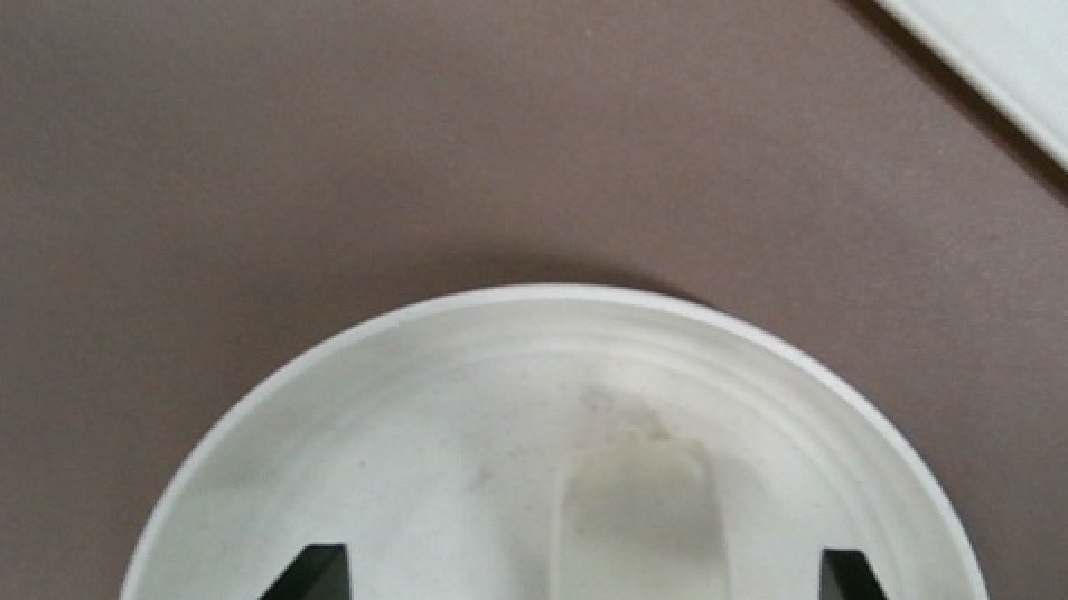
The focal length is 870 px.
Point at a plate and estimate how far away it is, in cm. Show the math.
Pixel: (415, 437)
Endpoints: (139, 545), (968, 545)
Apparent size = 968 - 139 = 829 px
Actual size: about 17.6 cm
Depth = focal length * actual size / apparent size = 870 * 17.6 / 829 = 18.5 cm
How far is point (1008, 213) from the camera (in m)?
0.20
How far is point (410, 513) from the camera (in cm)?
20.6
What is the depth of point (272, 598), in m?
0.13
